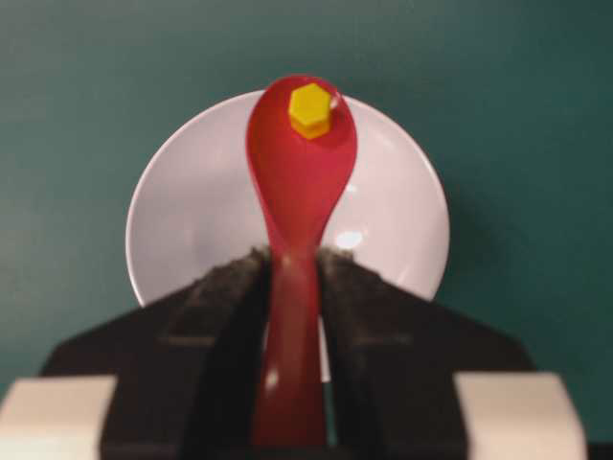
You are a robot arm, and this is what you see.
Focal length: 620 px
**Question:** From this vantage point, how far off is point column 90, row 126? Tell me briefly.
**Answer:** The camera is separated from point column 90, row 126 by 0.394 m.

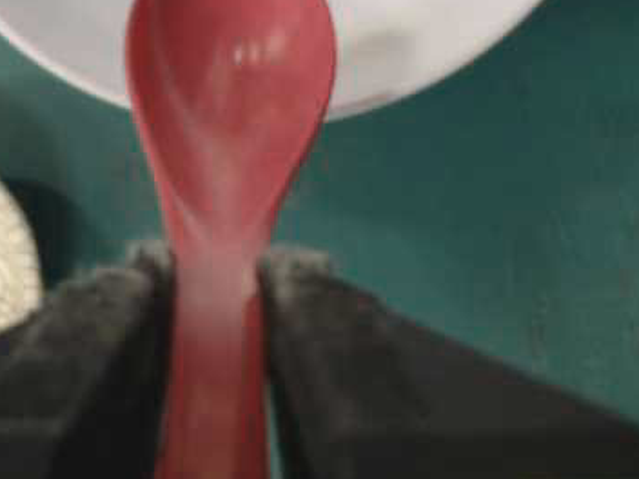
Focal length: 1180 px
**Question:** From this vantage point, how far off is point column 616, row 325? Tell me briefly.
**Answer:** The camera is separated from point column 616, row 325 by 0.300 m.

